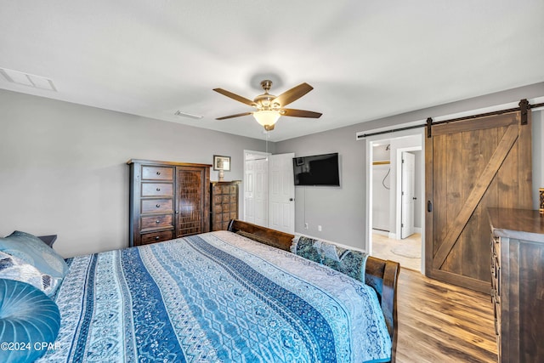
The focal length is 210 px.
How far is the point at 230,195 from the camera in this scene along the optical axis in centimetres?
423

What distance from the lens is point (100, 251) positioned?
125 inches

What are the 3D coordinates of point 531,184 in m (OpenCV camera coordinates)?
(2.83, 0.04, 2.33)

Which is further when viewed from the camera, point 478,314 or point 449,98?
point 449,98

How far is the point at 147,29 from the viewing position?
5.10ft

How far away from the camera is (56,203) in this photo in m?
2.86

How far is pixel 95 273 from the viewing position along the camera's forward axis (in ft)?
5.13

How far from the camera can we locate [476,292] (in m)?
2.64

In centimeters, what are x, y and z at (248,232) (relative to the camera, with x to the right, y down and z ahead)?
(-28, 62, 260)

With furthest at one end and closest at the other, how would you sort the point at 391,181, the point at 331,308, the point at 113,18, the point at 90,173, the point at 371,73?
the point at 391,181, the point at 90,173, the point at 371,73, the point at 113,18, the point at 331,308

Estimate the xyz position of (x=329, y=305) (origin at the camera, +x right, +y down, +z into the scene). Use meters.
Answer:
(0.31, 0.67, 1.16)

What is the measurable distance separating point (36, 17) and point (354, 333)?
9.32 ft

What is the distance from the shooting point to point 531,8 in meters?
1.35

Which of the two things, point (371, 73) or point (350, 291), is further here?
point (371, 73)

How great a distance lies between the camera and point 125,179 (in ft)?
11.2

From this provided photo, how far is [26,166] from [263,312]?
11.6 ft

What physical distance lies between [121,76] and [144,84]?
0.22 metres

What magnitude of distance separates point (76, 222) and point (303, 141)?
422 centimetres

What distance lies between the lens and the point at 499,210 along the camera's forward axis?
2254 mm

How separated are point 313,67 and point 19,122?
11.8 ft

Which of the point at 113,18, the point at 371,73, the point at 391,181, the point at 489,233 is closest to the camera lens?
the point at 113,18

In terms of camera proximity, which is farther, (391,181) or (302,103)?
(391,181)

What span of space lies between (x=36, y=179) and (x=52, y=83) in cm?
126
